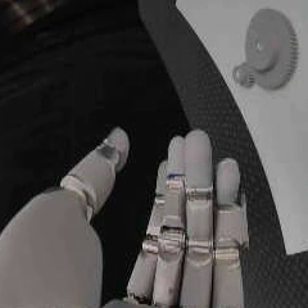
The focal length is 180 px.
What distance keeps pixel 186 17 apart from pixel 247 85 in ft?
0.648

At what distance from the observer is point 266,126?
17.5 cm

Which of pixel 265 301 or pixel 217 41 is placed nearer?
pixel 265 301

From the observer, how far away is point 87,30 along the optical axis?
55.76 inches

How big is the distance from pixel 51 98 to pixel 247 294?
1273 mm

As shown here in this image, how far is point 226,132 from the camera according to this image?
0.864ft

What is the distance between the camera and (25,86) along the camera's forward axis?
1101 millimetres

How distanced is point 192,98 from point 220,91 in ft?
0.342

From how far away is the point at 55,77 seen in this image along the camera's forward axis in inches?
45.57

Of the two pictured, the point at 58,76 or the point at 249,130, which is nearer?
the point at 249,130

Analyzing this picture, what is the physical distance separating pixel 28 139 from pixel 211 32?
3.415ft

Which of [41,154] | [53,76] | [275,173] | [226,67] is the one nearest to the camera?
[275,173]

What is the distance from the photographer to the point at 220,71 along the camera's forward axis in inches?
9.76

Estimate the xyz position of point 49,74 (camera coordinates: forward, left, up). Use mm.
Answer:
(1170, 768, 528)

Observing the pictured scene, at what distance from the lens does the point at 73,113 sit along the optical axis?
1001 millimetres

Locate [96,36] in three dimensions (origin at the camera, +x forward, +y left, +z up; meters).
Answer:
(1.456, 0.472, 0.881)

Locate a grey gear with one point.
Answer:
[269, 48]

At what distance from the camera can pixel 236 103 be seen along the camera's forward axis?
0.736ft
